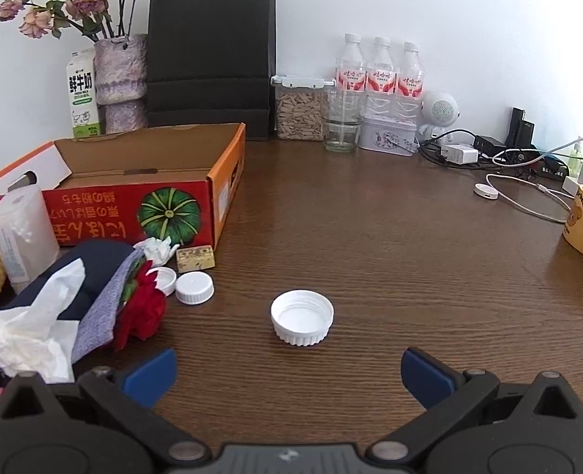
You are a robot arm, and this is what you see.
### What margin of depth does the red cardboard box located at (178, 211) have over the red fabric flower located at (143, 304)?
9.3 centimetres farther.

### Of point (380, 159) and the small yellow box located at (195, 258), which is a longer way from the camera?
That's point (380, 159).

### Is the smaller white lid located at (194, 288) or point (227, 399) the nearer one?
That would be point (227, 399).

